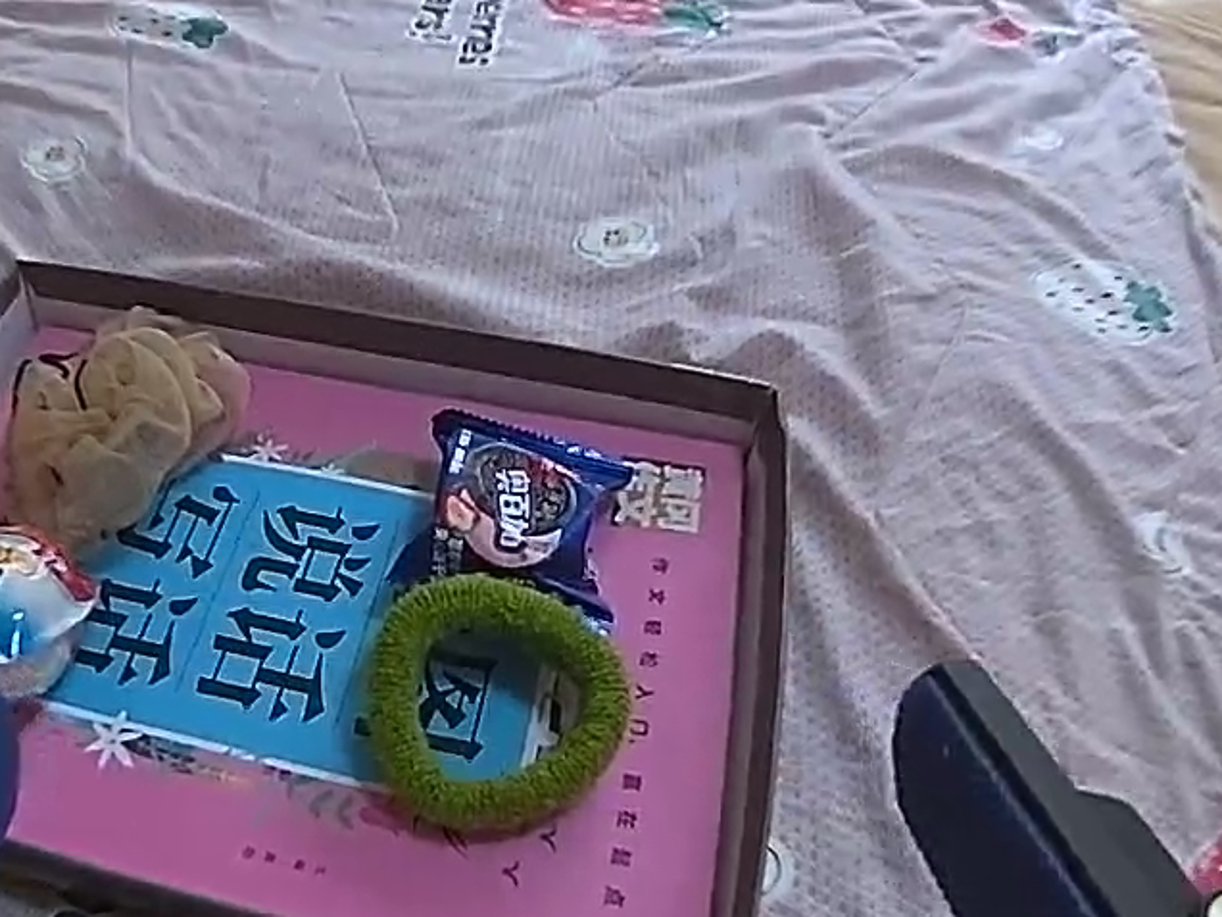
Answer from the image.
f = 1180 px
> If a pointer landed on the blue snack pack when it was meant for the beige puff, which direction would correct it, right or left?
left
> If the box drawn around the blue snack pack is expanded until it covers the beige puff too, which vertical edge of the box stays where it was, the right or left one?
right
